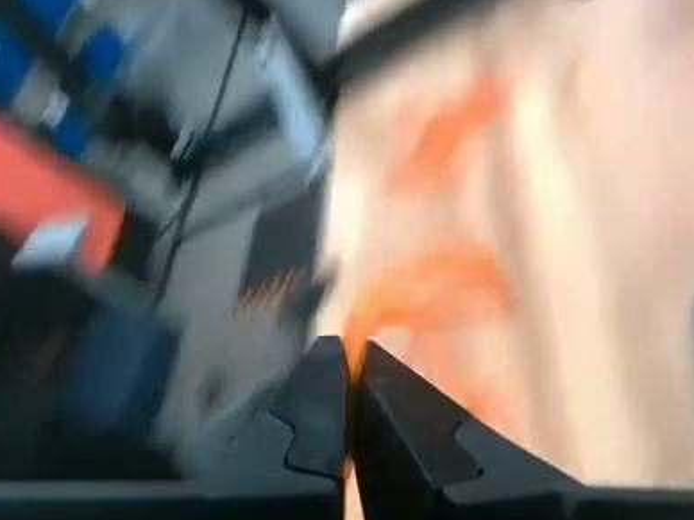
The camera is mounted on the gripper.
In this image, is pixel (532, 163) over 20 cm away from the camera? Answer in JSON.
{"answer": true}
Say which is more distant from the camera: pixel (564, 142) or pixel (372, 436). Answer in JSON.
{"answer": "pixel (564, 142)"}
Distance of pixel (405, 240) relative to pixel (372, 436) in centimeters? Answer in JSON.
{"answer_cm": 38.9}
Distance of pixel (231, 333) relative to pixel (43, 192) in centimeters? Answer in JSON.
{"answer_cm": 100.5}
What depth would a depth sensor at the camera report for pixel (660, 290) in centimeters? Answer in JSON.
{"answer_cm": 32.8}
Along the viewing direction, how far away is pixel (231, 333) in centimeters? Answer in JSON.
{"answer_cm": 193.5}
